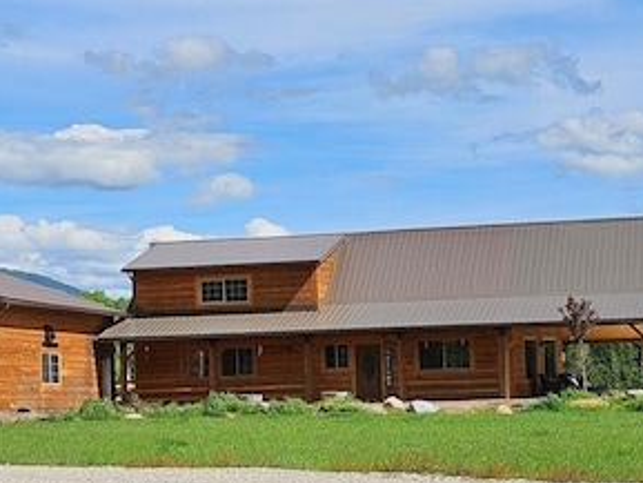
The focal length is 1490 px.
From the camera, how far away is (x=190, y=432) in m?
29.6

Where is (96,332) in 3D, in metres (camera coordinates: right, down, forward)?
(-7.15, 2.90, 47.09)

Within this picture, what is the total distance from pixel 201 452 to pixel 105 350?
2360 centimetres

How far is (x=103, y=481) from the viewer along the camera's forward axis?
65.6 ft

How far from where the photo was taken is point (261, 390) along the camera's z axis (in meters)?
46.4

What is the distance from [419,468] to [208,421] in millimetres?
14334

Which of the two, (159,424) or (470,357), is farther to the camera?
(470,357)

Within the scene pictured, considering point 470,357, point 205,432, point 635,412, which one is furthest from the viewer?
point 470,357

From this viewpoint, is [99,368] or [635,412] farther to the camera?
[99,368]

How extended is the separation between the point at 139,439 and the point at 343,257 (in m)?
24.2

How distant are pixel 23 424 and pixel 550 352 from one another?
25760 millimetres

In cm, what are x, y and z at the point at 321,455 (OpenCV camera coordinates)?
(0, 338, 2355)

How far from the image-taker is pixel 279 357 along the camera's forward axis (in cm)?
4650

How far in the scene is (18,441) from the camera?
27.3 meters

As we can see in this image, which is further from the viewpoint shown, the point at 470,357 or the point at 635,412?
the point at 470,357

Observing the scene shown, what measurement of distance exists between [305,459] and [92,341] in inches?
970

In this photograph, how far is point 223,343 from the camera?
152ft

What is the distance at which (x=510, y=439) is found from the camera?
25960 mm

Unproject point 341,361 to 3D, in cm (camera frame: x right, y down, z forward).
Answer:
(62, 374, 4656)

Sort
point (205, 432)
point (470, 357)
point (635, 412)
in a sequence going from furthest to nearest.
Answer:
1. point (470, 357)
2. point (635, 412)
3. point (205, 432)

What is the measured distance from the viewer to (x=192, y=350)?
1849 inches

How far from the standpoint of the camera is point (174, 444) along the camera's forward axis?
2613 centimetres

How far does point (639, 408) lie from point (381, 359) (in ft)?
35.5
